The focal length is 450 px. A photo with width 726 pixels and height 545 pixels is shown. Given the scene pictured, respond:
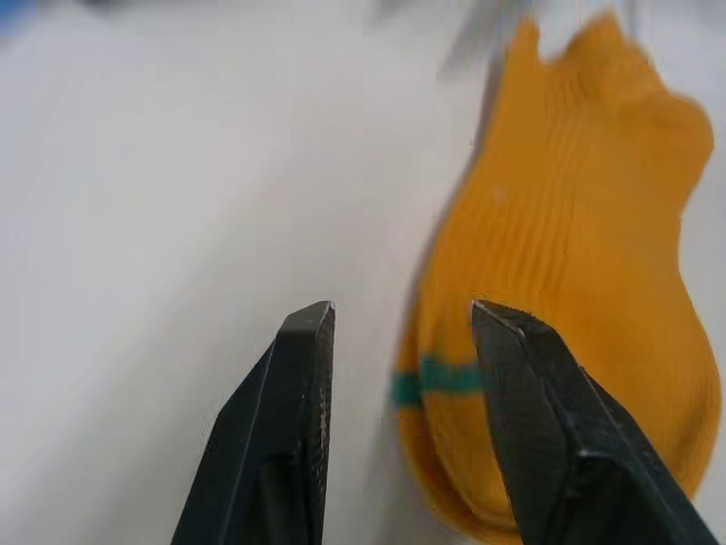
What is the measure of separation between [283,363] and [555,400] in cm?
4.1

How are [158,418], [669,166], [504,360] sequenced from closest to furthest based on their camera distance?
[504,360] → [158,418] → [669,166]

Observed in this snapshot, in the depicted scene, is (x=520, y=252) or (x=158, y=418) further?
(x=520, y=252)

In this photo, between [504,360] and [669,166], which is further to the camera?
[669,166]

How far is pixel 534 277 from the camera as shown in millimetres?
123

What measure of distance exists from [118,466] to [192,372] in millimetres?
24

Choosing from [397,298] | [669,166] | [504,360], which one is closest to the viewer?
[504,360]

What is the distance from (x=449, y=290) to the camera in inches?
4.68

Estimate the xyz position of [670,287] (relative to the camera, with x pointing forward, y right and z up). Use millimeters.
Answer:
(131, 91, -5)

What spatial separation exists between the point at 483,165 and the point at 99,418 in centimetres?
12.7

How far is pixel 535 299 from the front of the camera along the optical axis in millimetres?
120

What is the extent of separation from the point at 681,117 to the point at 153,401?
0.689 ft

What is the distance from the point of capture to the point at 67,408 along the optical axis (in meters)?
0.10

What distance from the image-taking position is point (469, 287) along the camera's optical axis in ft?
0.39

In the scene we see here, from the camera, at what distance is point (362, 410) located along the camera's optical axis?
0.346ft

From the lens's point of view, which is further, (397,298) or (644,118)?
(644,118)

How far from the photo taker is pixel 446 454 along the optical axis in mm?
100

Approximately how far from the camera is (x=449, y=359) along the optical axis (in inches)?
4.41

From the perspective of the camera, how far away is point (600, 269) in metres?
0.13

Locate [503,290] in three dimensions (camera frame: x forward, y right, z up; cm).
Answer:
(12.0, 3.8, -0.5)

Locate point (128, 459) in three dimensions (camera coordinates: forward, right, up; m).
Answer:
(0.095, -0.050, -0.040)

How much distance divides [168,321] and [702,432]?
0.443 ft
